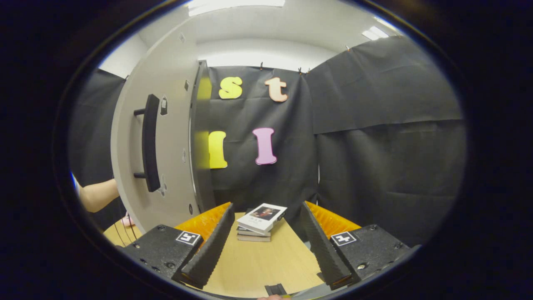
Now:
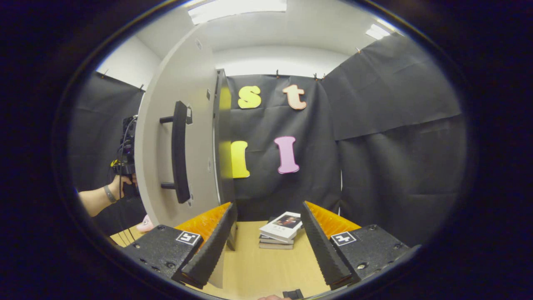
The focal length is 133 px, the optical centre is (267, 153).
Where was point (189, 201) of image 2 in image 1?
[161, 190]
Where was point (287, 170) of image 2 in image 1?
[264, 161]
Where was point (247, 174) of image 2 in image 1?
[225, 164]
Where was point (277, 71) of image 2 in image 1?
[261, 64]
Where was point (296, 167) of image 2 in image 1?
[274, 159]
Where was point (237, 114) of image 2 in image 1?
[217, 104]
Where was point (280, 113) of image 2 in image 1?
[260, 105]
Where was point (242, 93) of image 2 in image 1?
[224, 84]
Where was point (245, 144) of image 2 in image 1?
[223, 134]
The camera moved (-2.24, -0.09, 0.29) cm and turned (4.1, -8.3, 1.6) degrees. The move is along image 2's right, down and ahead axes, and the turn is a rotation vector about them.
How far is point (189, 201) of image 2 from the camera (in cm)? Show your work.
In image 1: (161, 190)
Lens distortion: too large to triangulate
Estimated depth: about 20.5 cm
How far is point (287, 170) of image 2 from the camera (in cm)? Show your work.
In image 1: (264, 161)
Lens distortion: small
Corrected for the turn = (264, 161) rotated by (-4.1, 8.3, -1.6) degrees = (284, 171)
Disparity in x = 284 - 287 = -3 px, too small to triangulate
Estimated depth: about 94.9 cm
